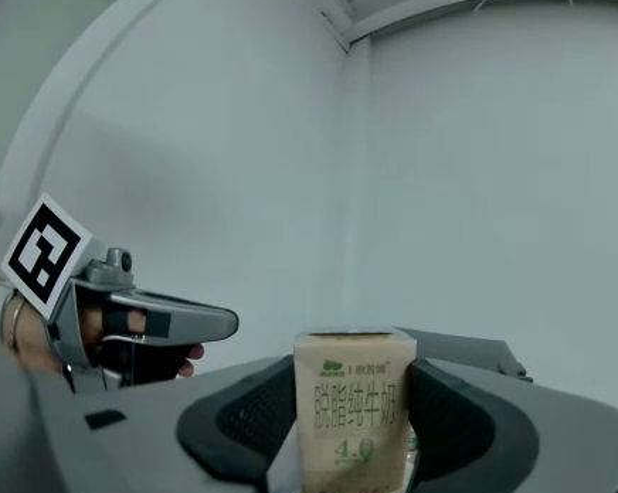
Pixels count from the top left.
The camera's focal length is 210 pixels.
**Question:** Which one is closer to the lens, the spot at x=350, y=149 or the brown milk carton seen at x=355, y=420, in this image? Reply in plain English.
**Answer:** For the spot at x=350, y=149 versus the brown milk carton seen at x=355, y=420, closer to the camera is the brown milk carton seen at x=355, y=420.

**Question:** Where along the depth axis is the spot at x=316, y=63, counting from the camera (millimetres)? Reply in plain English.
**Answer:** The spot at x=316, y=63 sits 945 millimetres from the camera.

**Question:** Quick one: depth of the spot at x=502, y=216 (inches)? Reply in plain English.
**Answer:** The range from the camera to the spot at x=502, y=216 is 19.2 inches.

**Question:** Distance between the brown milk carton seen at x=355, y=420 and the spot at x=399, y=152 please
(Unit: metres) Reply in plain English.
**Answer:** A string stretched from the brown milk carton seen at x=355, y=420 to the spot at x=399, y=152 would measure 0.922 metres.

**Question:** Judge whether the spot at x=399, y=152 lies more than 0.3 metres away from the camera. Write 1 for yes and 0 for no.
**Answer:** 1

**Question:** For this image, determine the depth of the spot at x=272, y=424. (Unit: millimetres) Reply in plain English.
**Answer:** From where the picture was taken, the spot at x=272, y=424 is about 69 millimetres away.

